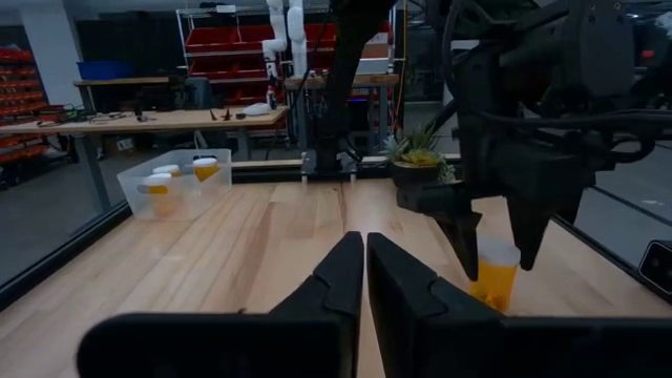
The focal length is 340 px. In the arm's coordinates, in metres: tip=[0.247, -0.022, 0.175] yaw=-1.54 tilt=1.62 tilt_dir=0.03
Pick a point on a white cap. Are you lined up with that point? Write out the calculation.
White cap: pixel (498, 251)
Where the gripper would land if lowered vertically: below the picture
Offset right in the picture ≈ 0.146 m
Offset up in the picture ≈ 0.208 m
Picture right, in the arm's axes = (cos(yaw), sin(yaw)) = (cos(-1.54), sin(-1.54)) = (0.031, -1.000)
Picture up, in the arm's axes = (-sin(yaw), cos(yaw)) = (1.000, 0.031)
Move = offset right × picture right + offset up × picture up = 0.146 × (0.031, -1.000) + 0.208 × (1.000, 0.031) = (0.213, -0.140) m
Target = tip + move = (0.247, -0.022) + (0.213, -0.140) = (0.460, -0.162) m
Distance to move = √(0.213² + (-0.140)²) = 0.255 m
Lined up (within 0.02 m)? 0.255 ≥ 0.02, so no
